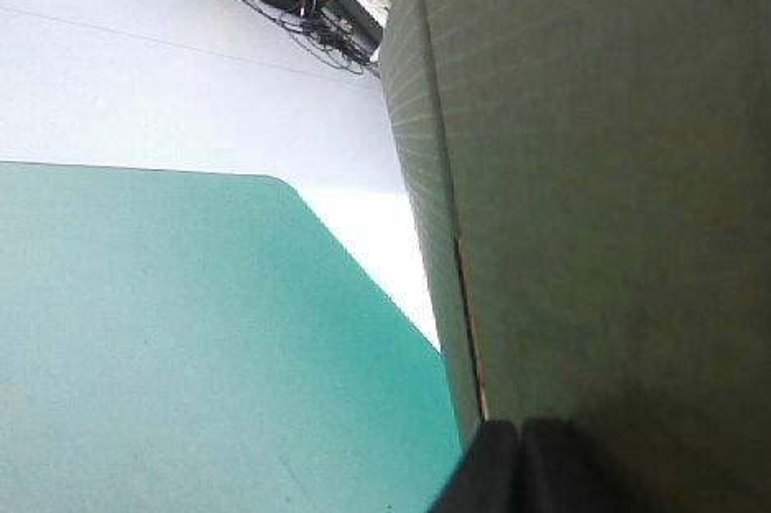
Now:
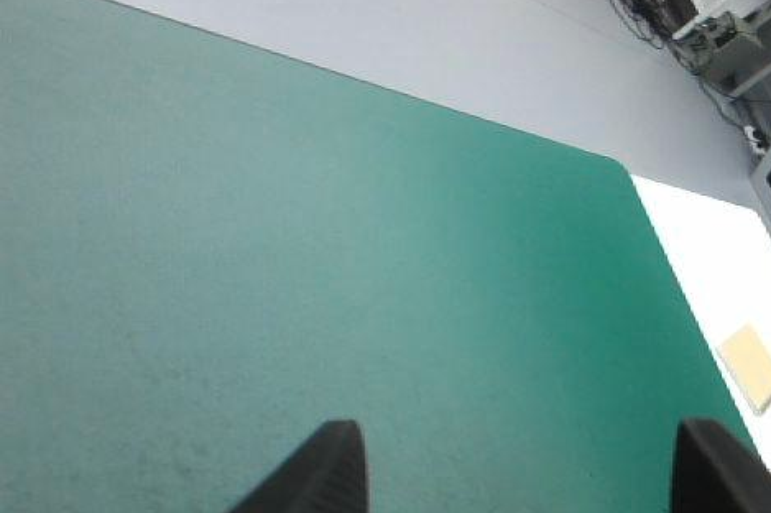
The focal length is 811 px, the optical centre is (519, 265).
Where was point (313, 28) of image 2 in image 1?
out of view
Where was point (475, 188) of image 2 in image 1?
[79, 241]
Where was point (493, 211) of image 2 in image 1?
[110, 260]
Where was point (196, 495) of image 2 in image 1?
out of view
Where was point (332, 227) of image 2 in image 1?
out of view
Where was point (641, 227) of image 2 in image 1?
[316, 235]
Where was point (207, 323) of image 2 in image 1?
out of view
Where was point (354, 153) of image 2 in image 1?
out of view
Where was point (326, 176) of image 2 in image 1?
out of view
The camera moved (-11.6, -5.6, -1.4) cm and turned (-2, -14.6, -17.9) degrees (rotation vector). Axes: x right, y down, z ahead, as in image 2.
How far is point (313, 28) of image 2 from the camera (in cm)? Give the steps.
In image 1: out of view, so can't triangulate
Estimated depth ≈ 207.2 cm
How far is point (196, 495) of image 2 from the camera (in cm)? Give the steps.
In image 1: out of view, so can't triangulate
Estimated depth ≈ 42.4 cm
